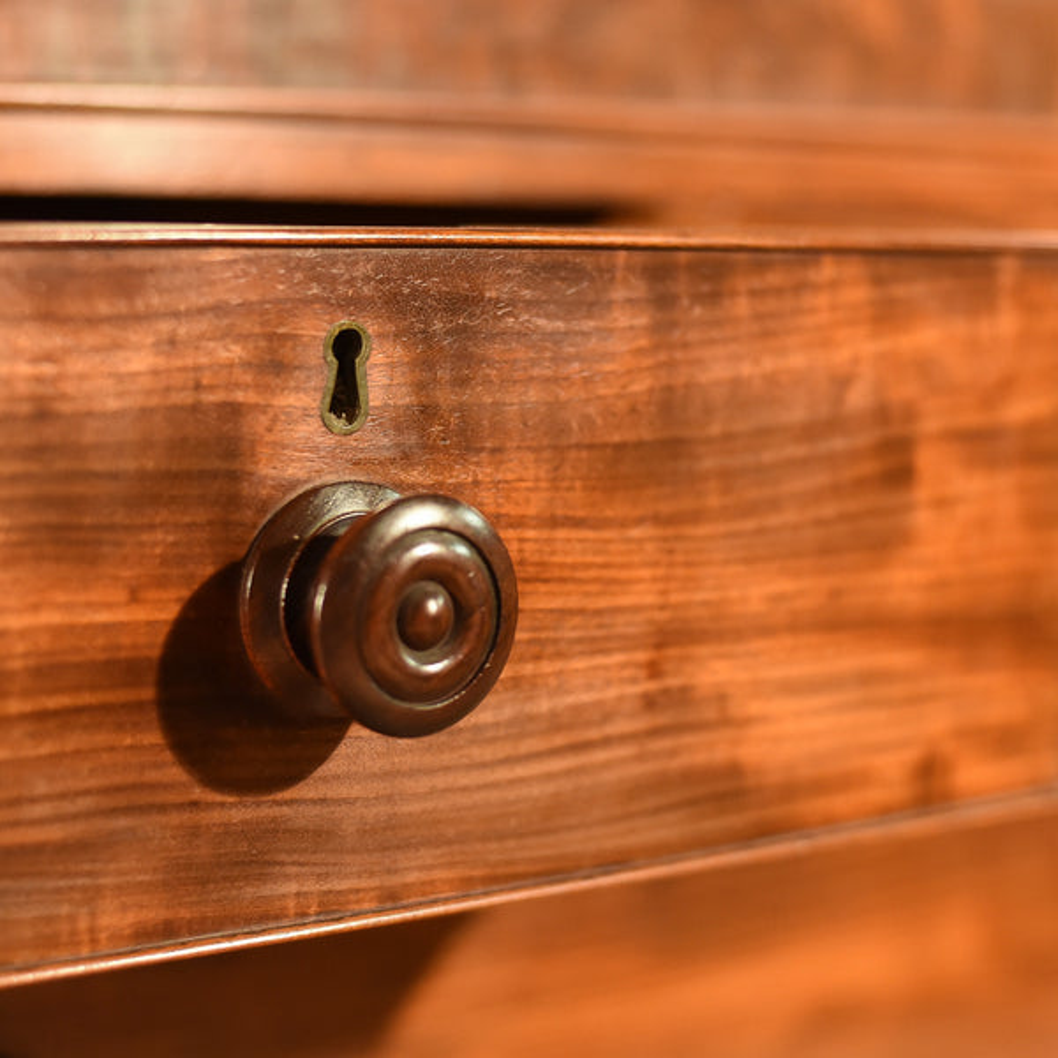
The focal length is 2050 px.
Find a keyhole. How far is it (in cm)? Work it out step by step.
Location: (346, 378)
Edges: (342, 432), (348, 321)
Span in pixels = √((348 - 342)² + (432 - 321)²) = 111 px
True span ≈ 2.2 cm
Distance from the camera = focal length · true span / span in pixels = 2050 · 2.2 / 111 = 40.6 cm
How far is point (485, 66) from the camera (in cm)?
49.0
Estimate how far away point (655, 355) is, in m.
0.436
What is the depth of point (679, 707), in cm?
45.3
